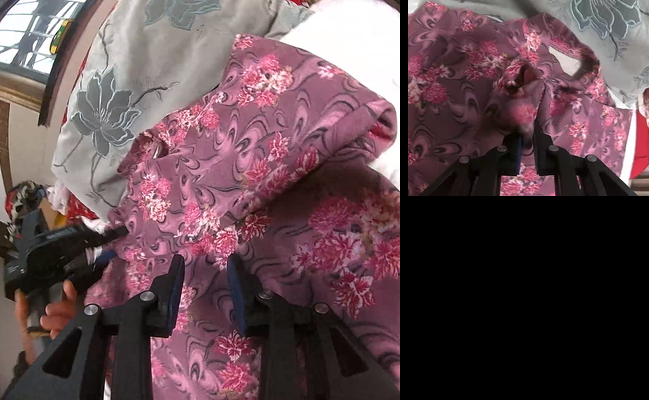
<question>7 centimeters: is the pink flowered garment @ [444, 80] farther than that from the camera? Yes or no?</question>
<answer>yes</answer>
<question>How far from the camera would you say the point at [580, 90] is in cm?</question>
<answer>15.7 centimeters</answer>
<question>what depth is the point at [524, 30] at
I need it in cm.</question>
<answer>14.7 centimeters</answer>
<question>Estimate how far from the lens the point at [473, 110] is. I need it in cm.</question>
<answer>10.9 centimeters</answer>
